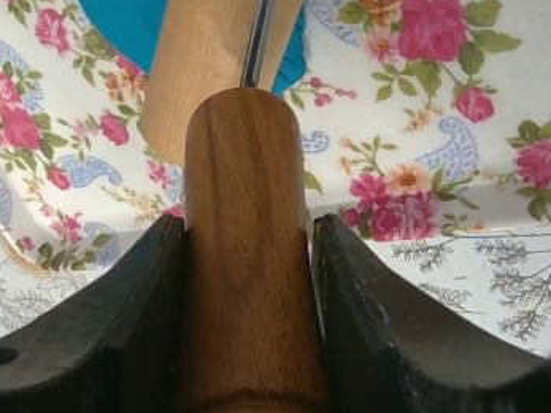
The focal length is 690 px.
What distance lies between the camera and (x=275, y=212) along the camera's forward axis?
0.129m

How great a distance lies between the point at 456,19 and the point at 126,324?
172 mm

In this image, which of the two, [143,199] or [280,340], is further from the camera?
[143,199]

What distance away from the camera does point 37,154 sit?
334 millimetres

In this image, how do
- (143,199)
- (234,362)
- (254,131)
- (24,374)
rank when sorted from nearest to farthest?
(24,374) → (234,362) → (254,131) → (143,199)

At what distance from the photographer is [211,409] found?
10.4cm

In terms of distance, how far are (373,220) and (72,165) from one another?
149mm

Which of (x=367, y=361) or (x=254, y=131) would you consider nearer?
(x=367, y=361)

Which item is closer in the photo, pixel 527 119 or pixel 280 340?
pixel 280 340

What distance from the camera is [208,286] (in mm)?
120

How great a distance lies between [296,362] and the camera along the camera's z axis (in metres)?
0.110

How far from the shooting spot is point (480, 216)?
0.263 metres

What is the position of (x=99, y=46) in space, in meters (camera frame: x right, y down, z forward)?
(-0.073, -0.066, 0.277)

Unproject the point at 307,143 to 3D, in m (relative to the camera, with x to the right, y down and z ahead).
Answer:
(0.012, -0.025, 0.271)

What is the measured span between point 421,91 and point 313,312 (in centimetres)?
14.0

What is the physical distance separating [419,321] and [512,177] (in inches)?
6.84

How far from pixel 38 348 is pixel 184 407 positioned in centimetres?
3.5

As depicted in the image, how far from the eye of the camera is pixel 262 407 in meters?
0.104

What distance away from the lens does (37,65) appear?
298 mm

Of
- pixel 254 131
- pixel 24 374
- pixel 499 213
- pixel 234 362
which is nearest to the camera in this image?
pixel 24 374

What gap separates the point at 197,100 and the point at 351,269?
115 mm

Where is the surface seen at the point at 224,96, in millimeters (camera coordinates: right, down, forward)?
(-11, -24, 148)

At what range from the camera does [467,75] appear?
0.231 m
